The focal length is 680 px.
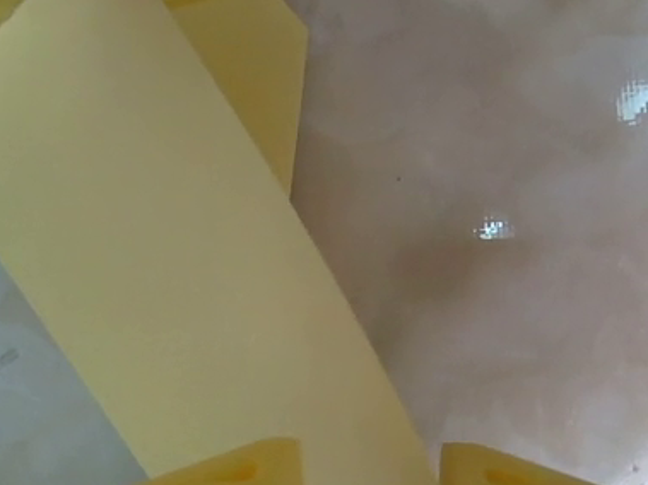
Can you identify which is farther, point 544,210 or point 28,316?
point 28,316

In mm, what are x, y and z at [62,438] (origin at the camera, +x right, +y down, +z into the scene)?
(-63, 47, 166)

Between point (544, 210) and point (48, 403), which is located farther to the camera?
point (48, 403)

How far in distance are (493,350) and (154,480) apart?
0.09m

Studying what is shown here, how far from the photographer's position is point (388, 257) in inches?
6.03

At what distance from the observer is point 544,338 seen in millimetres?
145

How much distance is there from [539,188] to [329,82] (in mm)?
54

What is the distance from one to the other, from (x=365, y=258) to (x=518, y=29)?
0.207ft

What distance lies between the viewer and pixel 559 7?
149mm

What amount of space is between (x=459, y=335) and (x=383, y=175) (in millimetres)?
40

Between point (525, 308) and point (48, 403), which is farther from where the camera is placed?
point (48, 403)

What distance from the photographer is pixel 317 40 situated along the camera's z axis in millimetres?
159

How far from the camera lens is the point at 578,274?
145 mm

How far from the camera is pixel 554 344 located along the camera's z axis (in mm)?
145

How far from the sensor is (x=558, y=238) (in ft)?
0.48

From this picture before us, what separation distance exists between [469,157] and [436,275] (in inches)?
1.09

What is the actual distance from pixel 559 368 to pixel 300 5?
10.3cm

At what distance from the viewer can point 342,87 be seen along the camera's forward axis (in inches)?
6.20

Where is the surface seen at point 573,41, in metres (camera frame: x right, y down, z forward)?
(0.056, -0.045, 0.148)

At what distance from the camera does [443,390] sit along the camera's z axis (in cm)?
14.9

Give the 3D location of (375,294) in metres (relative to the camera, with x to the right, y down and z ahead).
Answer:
(0.012, 0.012, 0.153)
